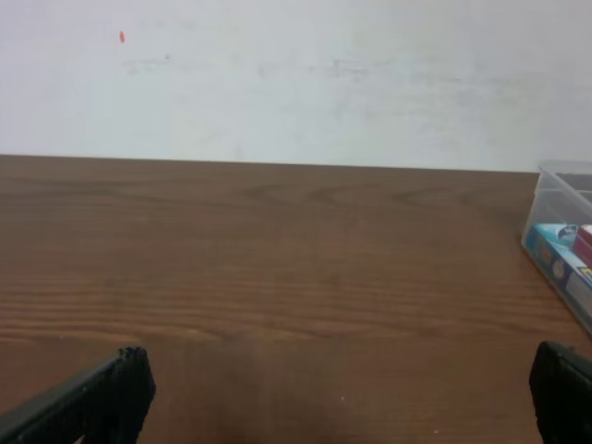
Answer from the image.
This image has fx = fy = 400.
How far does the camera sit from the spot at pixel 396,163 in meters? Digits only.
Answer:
0.625
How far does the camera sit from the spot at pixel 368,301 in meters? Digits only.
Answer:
0.363
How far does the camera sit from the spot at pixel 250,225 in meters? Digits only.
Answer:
0.472
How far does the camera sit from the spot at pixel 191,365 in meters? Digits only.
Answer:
0.301
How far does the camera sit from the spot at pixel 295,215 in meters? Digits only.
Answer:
0.494
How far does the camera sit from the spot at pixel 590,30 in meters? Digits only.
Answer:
0.517
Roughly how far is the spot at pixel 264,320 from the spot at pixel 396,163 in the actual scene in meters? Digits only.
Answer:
0.381
